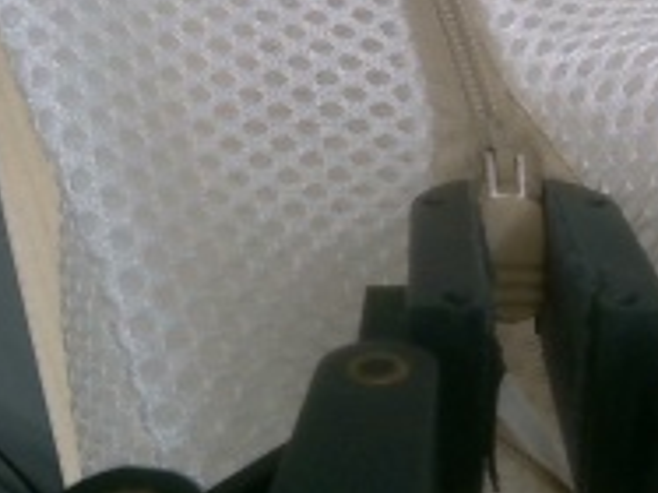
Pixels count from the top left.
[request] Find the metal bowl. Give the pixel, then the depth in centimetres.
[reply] I can't tell, because I don't see any metal bowl.
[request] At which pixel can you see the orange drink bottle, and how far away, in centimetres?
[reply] I can't see the orange drink bottle here.
[request] Looking at this photo, what's the depth of point 564,220 in centimetres? Answer in a sentence.
[reply] The depth is 8.7 centimetres.
[request] Locate the small pale zipper slider and estimate the distance from the camera (centimetres).
[reply] 501,181, 9.7 centimetres
